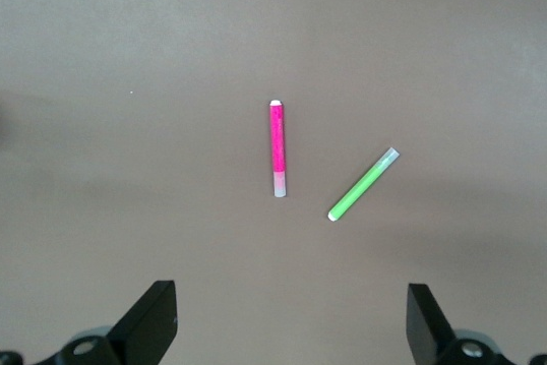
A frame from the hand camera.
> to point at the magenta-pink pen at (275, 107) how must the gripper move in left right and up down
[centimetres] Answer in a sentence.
In the wrist camera view, aligning the jaws with the magenta-pink pen at (275, 107) takes a move of 4.8 centimeters left and 7.4 centimeters up.
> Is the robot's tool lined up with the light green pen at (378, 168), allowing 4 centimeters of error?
no
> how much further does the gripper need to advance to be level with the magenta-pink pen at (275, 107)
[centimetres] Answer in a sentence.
Ignoring sideways offset, the magenta-pink pen at (275, 107) is ahead of the fingertips along the gripper's axis by 37.1 centimeters.
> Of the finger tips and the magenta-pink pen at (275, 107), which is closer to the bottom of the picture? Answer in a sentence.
The finger tips are closer to the bottom edge than the magenta-pink pen at (275, 107).
